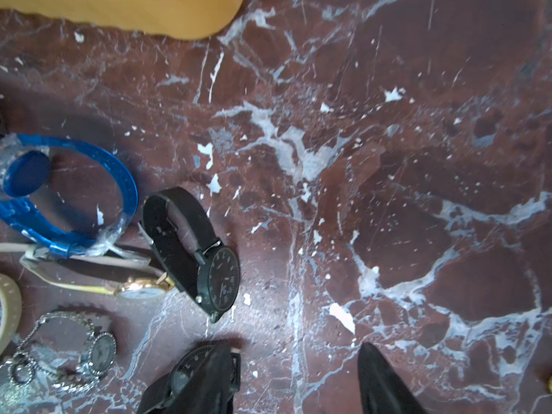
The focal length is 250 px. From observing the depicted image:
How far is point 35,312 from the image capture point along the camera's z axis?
0.19 meters

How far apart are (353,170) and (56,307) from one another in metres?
0.24

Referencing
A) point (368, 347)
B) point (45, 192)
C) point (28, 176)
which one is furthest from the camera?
point (45, 192)

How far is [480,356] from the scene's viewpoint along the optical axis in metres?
0.19

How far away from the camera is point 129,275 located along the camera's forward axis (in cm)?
18.9

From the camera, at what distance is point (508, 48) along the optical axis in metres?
0.17

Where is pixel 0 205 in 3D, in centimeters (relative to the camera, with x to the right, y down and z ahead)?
(-16.6, -0.1, 16.3)

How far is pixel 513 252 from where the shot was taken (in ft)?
0.60

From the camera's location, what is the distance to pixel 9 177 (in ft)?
0.51

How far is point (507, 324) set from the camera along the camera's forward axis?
0.614 feet

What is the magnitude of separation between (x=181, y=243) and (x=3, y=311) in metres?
0.12

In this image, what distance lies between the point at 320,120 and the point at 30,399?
28.8 centimetres

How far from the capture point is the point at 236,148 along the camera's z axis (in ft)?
0.60

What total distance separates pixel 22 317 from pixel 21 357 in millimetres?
28

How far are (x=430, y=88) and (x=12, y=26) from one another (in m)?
0.29

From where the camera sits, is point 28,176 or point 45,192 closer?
point 28,176

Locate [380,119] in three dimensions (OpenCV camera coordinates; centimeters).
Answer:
(7.7, -6.0, 18.0)

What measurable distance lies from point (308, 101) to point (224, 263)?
0.396 feet

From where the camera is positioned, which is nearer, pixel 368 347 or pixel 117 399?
pixel 368 347

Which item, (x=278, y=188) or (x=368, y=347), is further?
(x=278, y=188)

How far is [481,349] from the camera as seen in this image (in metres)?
0.19

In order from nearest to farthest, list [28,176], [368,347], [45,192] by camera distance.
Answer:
[368,347]
[28,176]
[45,192]

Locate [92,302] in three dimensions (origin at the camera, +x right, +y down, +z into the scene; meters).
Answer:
(-0.134, 0.065, 0.192)
